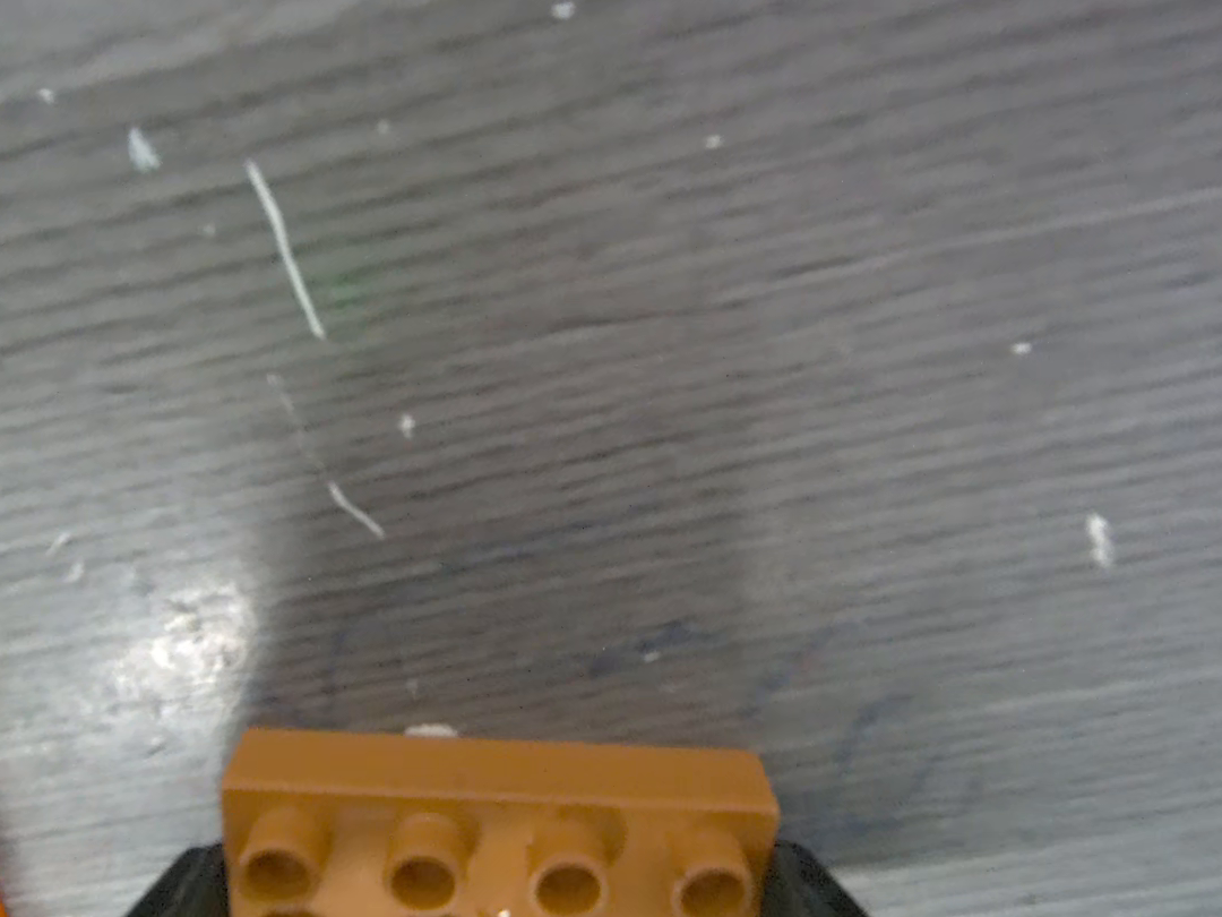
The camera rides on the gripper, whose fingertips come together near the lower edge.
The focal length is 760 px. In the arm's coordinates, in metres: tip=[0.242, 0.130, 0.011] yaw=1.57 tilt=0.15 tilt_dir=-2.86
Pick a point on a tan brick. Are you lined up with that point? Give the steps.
Tan brick: pixel (495, 867)
Where the gripper would land: (522, 880)
Gap right in the image ~ -0.003 m
Gap up in the image ~ 0.007 m
Image right, in the arm's axes = (cos(yaw), sin(yaw)) = (cos(1.57), sin(1.57)) = (0.001, 1.000)
Image up, in the arm's axes = (-sin(yaw), cos(yaw)) = (-1.000, 0.001)
Move = gap right * image right + gap up * image up = -0.003 * (0.001, 1.000) + 0.007 * (-1.000, 0.001) = (-0.007, -0.003) m
Goal = tip + move = (0.242, 0.130) + (-0.007, -0.003) = (0.235, 0.127) m
Length of the move = sqrt((-0.007)**2 + (-0.003)**2) = 0.008 m
Lined up (within 0.02 m)? 0.008 < 0.02, so yes
